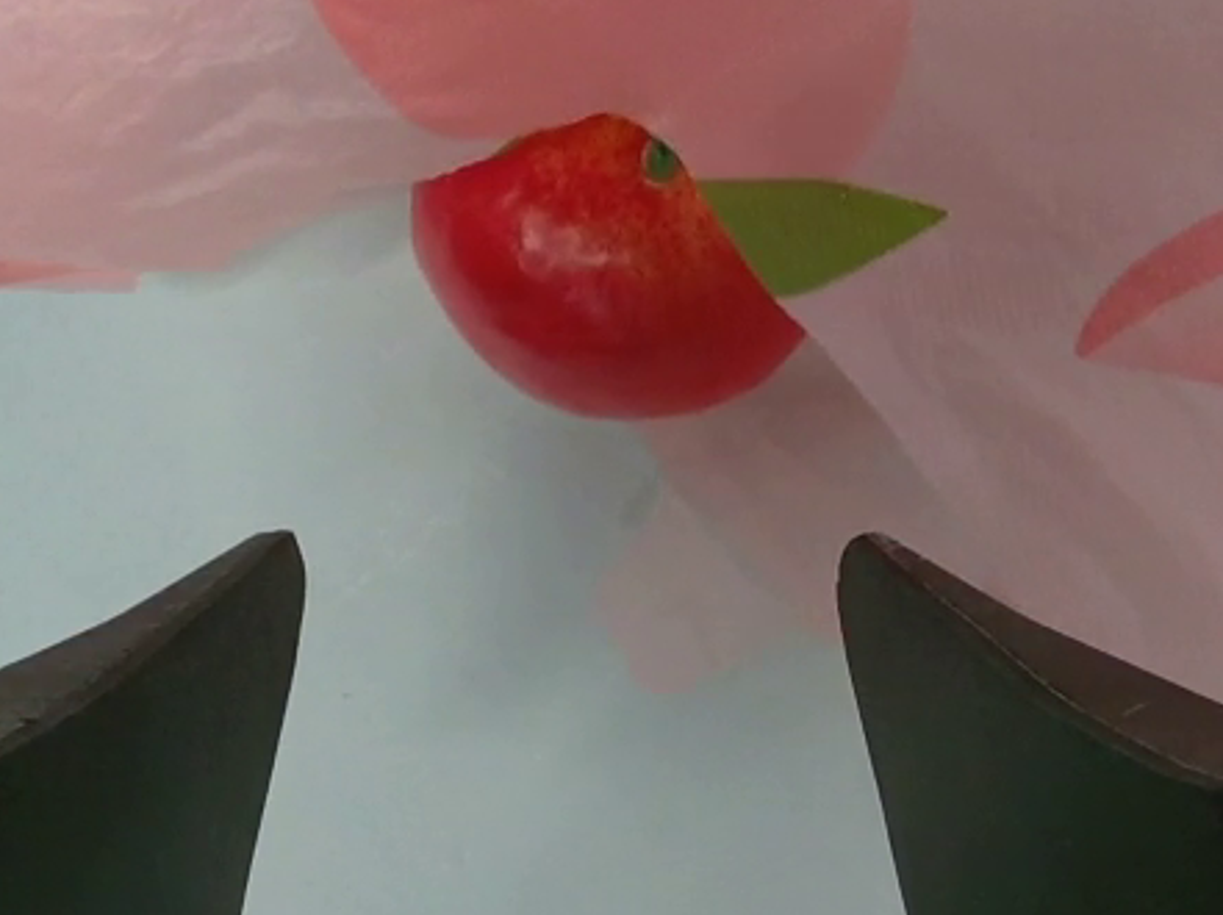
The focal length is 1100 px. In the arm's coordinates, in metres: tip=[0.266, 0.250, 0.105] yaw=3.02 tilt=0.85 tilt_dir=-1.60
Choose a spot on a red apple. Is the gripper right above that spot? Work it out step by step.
Red apple: at (578, 259)
Spot straight below the gripper: (612, 480)
Error right in the picture: about 0.001 m
Error up in the picture: about 0.040 m
Picture right, in the arm's axes = (cos(yaw), sin(yaw)) = (cos(3.02), sin(3.02)) = (-0.993, 0.121)
Picture up, in the arm's axes = (-sin(yaw), cos(yaw)) = (-0.121, -0.993)
Move = error right * picture right + error up * picture up = 0.001 * (-0.993, 0.121) + 0.040 * (-0.121, -0.993) = (-0.006, -0.040) m
New position = tip + move = (0.266, 0.250) + (-0.006, -0.040) = (0.260, 0.210) m
Length of the move = sqrt((-0.006)^2 + (-0.040)^2) = 0.040 m
Lined up (within 0.02 m)? 0.040 >= 0.02, so no
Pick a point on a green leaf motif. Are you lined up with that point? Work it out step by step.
Green leaf motif: at (805, 234)
Spot straight below the gripper: (612, 480)
Error right in the picture: about 0.033 m
Error up in the picture: about 0.042 m
Picture right, in the arm's axes = (cos(yaw), sin(yaw)) = (cos(3.02), sin(3.02)) = (-0.993, 0.121)
Picture up, in the arm's axes = (-sin(yaw), cos(yaw)) = (-0.121, -0.993)
Move = error right * picture right + error up * picture up = 0.033 * (-0.993, 0.121) + 0.042 * (-0.121, -0.993) = (-0.038, -0.038) m
New position = tip + move = (0.266, 0.250) + (-0.038, -0.038) = (0.228, 0.212) m
Length of the move = sqrt((-0.038)^2 + (-0.038)^2) = 0.054 m
Lined up (within 0.02 m)? 0.054 >= 0.02, so no
